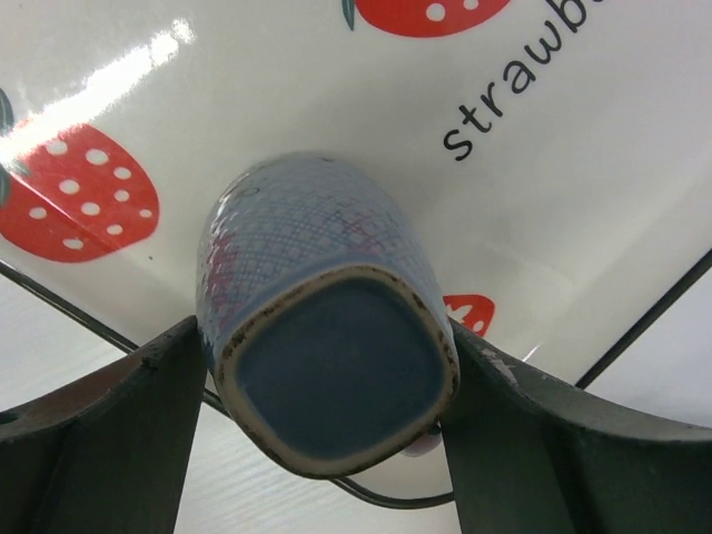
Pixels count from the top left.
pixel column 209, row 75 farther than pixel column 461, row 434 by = 3.3 centimetres.
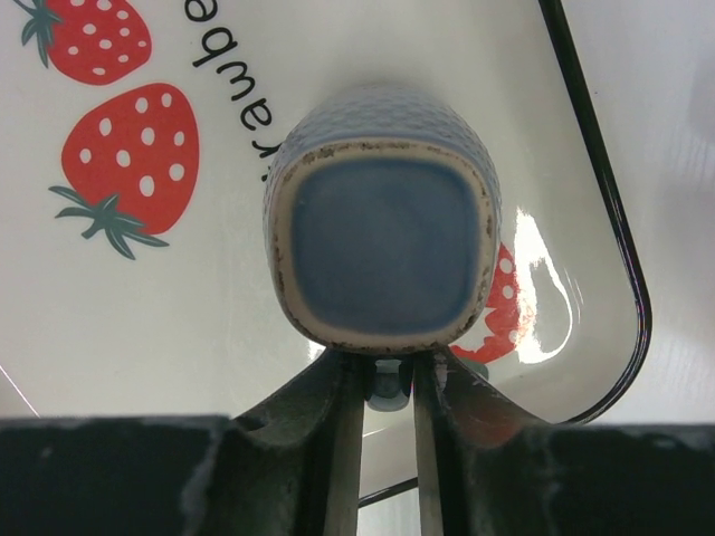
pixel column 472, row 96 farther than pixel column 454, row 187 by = 7.7 centimetres.
